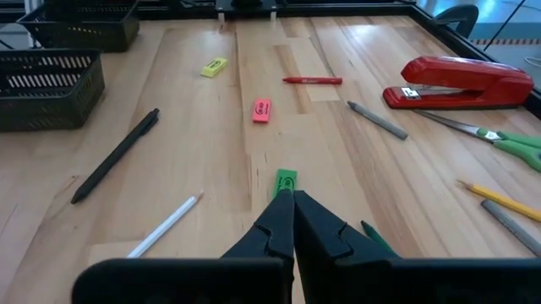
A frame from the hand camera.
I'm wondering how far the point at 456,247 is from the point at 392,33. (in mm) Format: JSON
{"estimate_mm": 450}
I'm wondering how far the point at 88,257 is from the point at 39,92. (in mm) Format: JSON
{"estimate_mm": 284}
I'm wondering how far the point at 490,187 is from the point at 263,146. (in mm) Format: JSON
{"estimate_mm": 239}
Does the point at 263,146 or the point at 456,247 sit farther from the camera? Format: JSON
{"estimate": "point at 263,146"}
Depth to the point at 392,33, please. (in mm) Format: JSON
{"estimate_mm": 538}
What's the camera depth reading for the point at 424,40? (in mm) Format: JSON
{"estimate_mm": 519}
